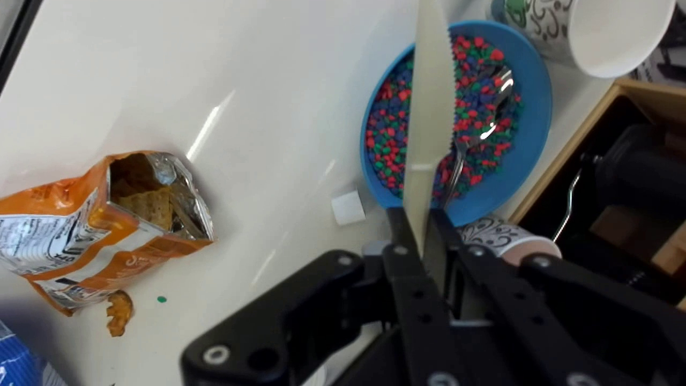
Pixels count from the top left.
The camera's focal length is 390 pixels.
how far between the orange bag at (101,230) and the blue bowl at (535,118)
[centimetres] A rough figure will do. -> Approx. 33 cm.
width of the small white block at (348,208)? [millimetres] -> Approx. 29 mm.
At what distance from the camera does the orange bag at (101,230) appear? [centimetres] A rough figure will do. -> Approx. 25 cm.
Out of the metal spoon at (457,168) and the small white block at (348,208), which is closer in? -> The metal spoon.
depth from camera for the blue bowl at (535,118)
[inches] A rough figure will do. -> Approx. 13 in.
